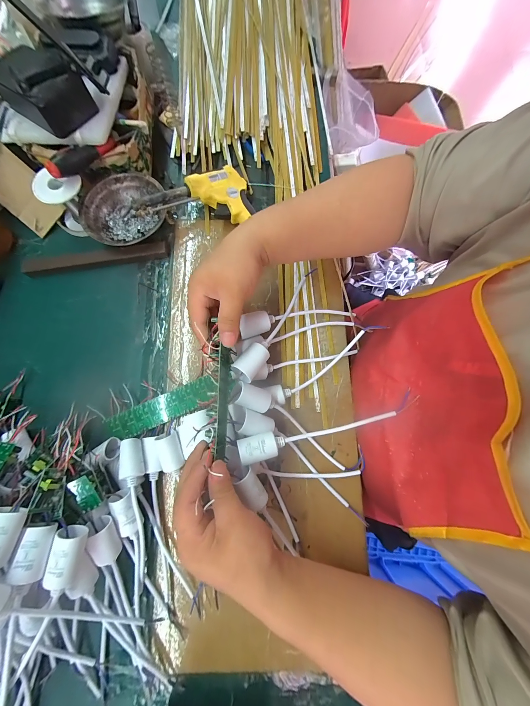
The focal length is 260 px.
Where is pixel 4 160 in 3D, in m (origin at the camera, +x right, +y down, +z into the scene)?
(-0.382, -0.283, 0.382)

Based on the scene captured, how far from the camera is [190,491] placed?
233 millimetres

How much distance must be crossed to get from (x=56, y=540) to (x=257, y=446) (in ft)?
0.672

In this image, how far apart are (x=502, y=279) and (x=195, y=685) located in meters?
0.521

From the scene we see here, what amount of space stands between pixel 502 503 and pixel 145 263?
48.6cm

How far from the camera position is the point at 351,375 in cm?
37.5

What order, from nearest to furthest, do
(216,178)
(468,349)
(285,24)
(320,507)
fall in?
(468,349)
(320,507)
(216,178)
(285,24)

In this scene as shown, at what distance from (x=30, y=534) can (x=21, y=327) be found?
0.306m

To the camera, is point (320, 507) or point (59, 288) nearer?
point (320, 507)

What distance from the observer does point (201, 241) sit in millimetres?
415

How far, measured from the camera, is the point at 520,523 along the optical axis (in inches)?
6.54

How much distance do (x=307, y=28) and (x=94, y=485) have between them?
0.815 m

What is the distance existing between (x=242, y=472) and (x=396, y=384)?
0.204m

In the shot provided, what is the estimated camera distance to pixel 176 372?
1.222 ft

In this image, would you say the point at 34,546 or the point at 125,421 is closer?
the point at 34,546

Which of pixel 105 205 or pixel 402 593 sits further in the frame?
pixel 105 205

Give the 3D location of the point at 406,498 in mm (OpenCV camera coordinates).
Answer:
(145, 148, 266)

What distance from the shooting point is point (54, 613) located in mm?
240

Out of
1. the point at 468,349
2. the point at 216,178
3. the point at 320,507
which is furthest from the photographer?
the point at 216,178

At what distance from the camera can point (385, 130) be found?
2.863 ft

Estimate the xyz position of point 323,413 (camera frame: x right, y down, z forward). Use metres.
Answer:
(0.080, 0.084, 0.359)

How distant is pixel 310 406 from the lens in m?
0.362

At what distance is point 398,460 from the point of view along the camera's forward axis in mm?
279
